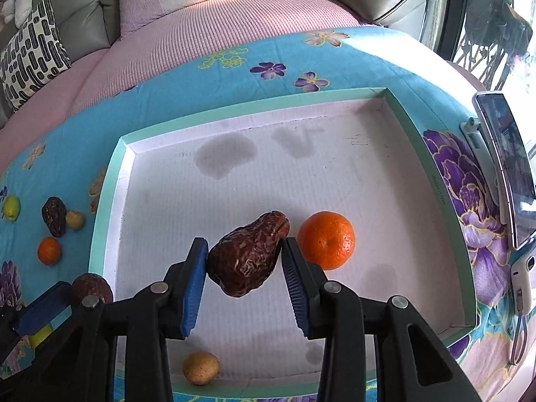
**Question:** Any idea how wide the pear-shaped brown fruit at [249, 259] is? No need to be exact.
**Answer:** 0.03 meters

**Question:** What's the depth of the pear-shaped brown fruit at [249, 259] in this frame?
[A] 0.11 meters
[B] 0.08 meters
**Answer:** A

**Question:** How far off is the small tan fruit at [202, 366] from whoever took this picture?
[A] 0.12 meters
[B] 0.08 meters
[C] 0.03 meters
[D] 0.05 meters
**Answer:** A

